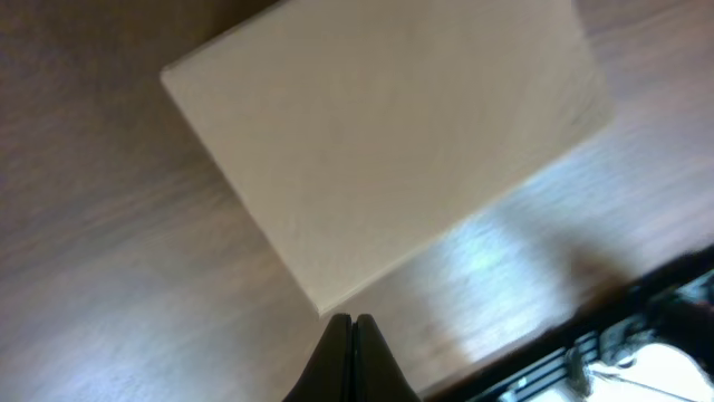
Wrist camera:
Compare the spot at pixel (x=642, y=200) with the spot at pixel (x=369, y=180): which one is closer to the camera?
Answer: The spot at pixel (x=369, y=180), it seems.
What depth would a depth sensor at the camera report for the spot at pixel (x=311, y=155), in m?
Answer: The camera is 0.172 meters from the spot at pixel (x=311, y=155).
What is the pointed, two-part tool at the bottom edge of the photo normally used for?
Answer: Gripping and picking up objects
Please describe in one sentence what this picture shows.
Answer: A flat, plain item with straight edges lies on a wood-grain surface, with the tips of a gripper at the bottom and part of a dark-edged object in the lower right corner.
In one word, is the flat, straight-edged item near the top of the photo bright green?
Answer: Beige
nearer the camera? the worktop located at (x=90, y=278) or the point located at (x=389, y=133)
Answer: Pretty sure it's the point located at (x=389, y=133).
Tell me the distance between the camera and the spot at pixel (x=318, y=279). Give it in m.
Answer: Close to 0.180 meters.
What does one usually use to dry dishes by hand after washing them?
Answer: A dish towel
